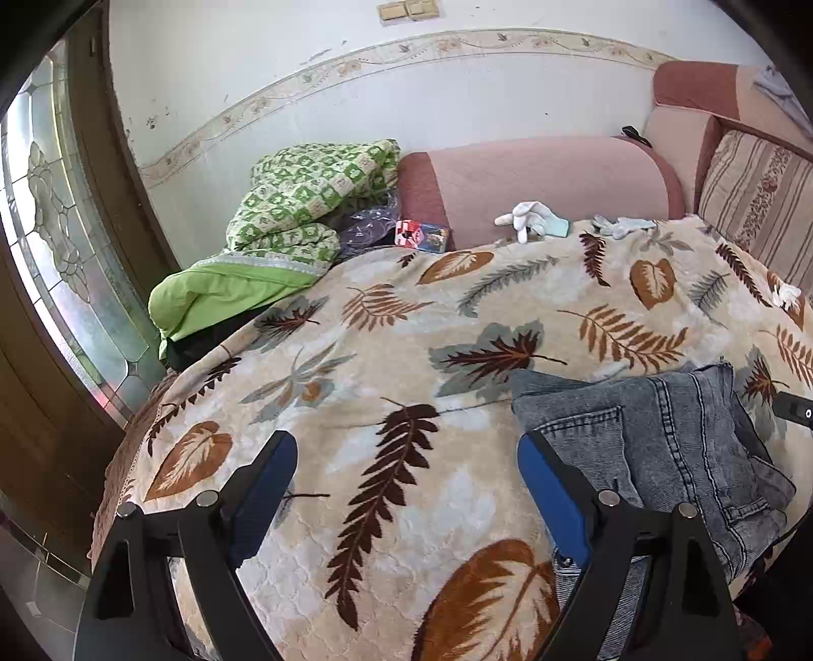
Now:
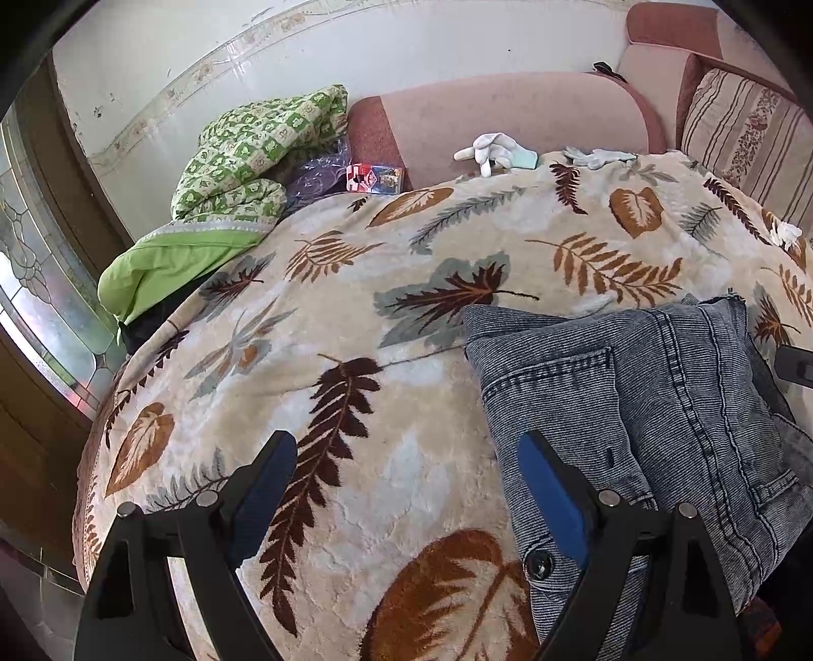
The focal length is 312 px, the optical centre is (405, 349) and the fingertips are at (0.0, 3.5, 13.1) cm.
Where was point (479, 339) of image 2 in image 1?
[523, 396]
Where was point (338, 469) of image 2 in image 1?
[403, 492]
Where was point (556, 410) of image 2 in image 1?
[579, 450]
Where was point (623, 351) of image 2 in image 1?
[629, 409]
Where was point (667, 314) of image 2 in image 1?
[665, 382]
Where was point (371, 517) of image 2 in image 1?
[431, 530]
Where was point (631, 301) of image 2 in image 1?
[640, 368]
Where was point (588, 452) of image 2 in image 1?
[600, 481]
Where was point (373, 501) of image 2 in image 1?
[433, 518]
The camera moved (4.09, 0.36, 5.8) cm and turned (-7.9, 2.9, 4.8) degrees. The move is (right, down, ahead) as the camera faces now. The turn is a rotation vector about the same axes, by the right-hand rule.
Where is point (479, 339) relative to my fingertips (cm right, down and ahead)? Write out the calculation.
In image 1: (523, 396)
Lens distortion: too large to triangulate
Estimated depth ≈ 19.5 cm
Right of the camera = (x − centre x) × depth ÷ focal length = (479 − 405) × 19.5 ÷ 312 = 4.6 cm
Down from the camera = (y − centre y) × depth ÷ focal length = (339 − 349) × 19.5 ÷ 312 = -0.6 cm
Offset = (right, down, depth) − fingertips = (4.6, -0.6, 19.5) − (0.0, 3.5, 13.1) = (4.6, -4.1, 6.4) cm
If I closed now, would that point be between the fingertips? no
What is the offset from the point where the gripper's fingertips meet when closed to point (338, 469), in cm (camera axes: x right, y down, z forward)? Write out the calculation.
In image 1: (403, 492)
Lens distortion: too large to triangulate
Estimated depth ≈ 20.2 cm
Right of the camera ≈ -4.7 cm
Down from the camera ≈ 8.3 cm
Offset = (right, down, depth) − fingertips = (-4.7, 8.3, 20.2) − (0.0, 3.5, 13.1) = (-4.7, 4.8, 7.1) cm
If I closed now, would that point be between the fingertips? no
